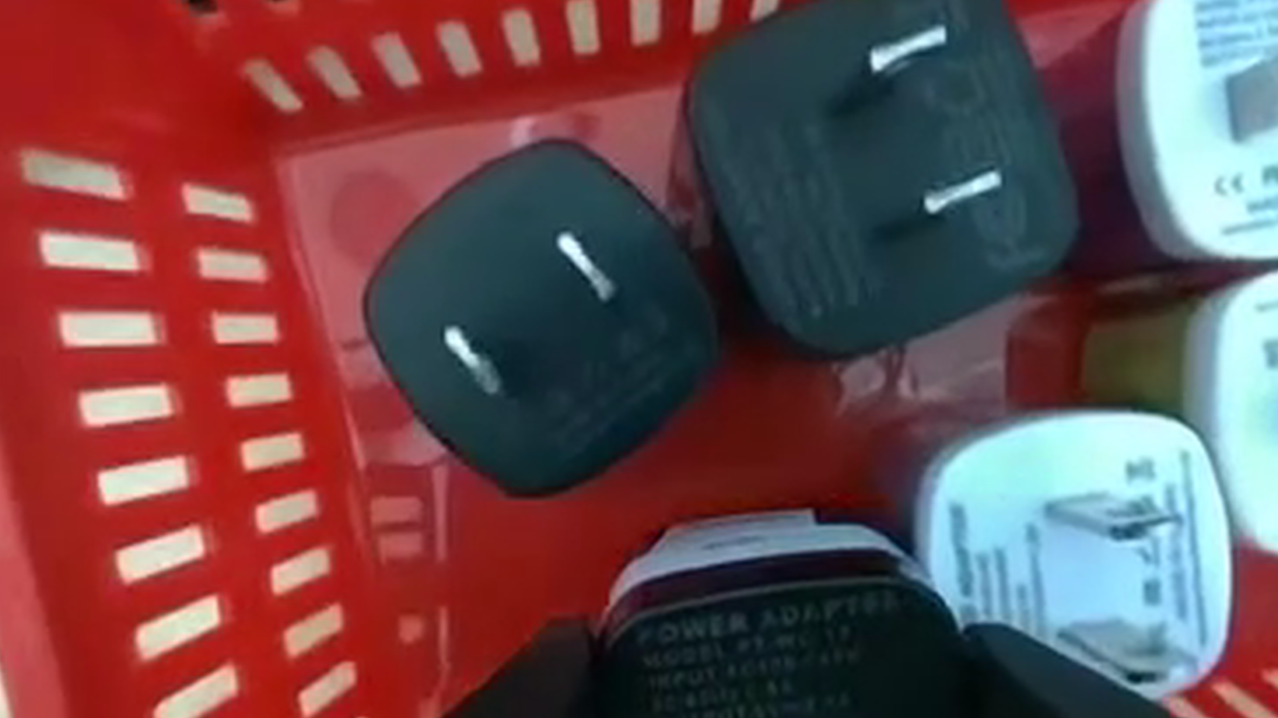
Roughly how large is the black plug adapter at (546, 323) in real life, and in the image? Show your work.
Physical size: about 2.9 cm
Edges: (438, 200), (646, 437)
Apparent size = sqrt((646 - 438)^2 + (437 - 200)^2) = 315 px
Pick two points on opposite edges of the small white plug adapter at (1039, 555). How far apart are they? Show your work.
Physical size: about 2.9 cm
Edges: (919, 555), (1230, 555)
Apparent size = 1230 - 919 = 311 px
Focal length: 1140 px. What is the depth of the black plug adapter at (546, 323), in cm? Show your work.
Depth = focal length * physical size / apparent size = 1140 * 2.9 / 315 = 10.5 cm
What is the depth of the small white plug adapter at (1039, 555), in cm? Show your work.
Depth = focal length * physical size / apparent size = 1140 * 2.9 / 311 = 10.6 cm
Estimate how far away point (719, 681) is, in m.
0.095
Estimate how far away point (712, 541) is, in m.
0.118
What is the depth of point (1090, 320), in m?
0.139
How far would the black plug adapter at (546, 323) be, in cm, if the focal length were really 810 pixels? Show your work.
Depth = focal length * physical size / apparent size = 810 * 2.9 / 315 = 7.5 cm
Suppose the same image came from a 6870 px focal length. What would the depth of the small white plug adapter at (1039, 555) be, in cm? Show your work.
Depth = focal length * physical size / apparent size = 6870 * 2.9 / 311 = 64.1 cm
